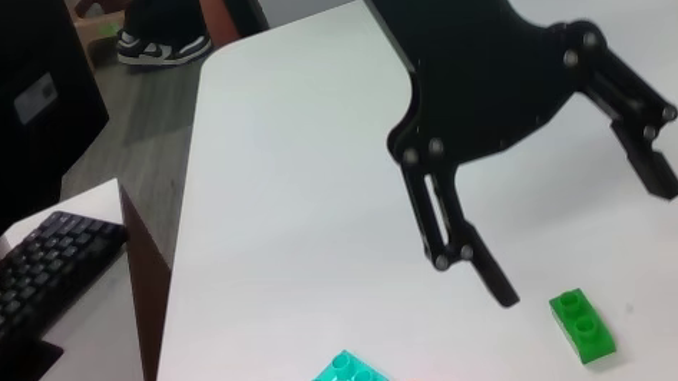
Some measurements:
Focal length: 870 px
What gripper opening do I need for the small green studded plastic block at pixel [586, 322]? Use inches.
~0.6 in
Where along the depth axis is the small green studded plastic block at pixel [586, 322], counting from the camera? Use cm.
~36.8 cm
